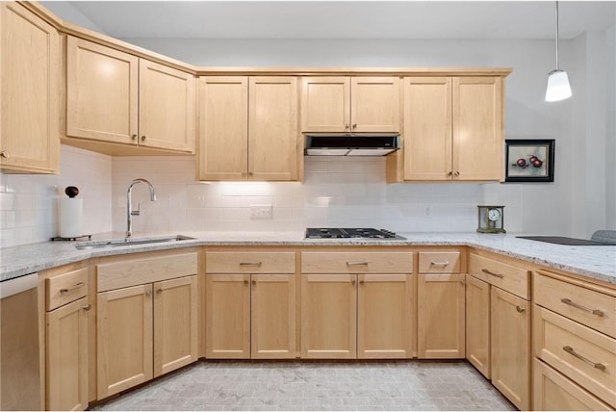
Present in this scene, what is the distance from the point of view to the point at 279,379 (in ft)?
7.00

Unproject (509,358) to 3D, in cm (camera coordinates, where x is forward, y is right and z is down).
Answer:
(179, 112, 85)

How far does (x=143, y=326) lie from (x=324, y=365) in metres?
1.25

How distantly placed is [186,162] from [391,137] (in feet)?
5.93

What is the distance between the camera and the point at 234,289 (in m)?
2.29

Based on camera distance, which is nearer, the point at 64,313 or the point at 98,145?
the point at 64,313

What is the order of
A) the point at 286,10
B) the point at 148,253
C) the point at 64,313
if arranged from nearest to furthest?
1. the point at 64,313
2. the point at 148,253
3. the point at 286,10

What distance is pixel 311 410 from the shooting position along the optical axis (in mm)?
1846

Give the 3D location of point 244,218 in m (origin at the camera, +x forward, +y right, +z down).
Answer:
(2.93, -0.58, 0.11)

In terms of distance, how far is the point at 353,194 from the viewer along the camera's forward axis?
295 cm

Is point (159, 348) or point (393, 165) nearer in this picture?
point (159, 348)

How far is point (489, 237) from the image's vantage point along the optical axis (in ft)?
8.25

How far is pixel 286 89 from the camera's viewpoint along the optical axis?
259cm

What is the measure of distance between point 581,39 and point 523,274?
257cm

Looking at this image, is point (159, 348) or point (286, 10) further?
point (286, 10)

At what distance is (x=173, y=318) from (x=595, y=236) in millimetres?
3042

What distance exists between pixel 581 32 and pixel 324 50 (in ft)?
7.50

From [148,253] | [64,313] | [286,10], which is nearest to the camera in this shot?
[64,313]

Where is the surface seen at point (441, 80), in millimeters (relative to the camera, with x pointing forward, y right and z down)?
(2586, 1075, -1013)

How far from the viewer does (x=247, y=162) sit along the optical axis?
260 cm

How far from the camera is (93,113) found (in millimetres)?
2096

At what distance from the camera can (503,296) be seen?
1847mm

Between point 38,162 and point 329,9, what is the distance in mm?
2254
